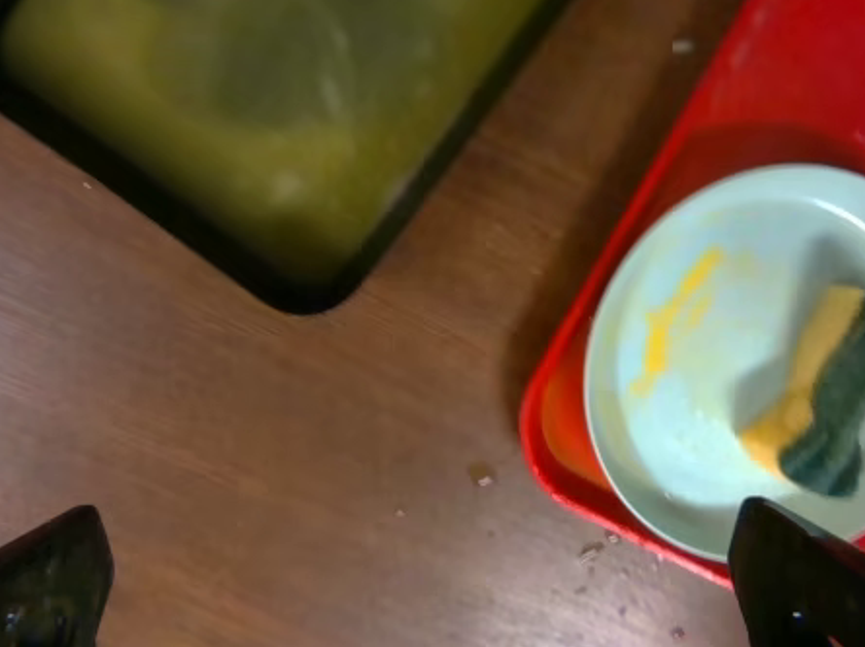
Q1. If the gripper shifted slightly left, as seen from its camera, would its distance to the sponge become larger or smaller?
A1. larger

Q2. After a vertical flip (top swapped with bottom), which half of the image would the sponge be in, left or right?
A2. right

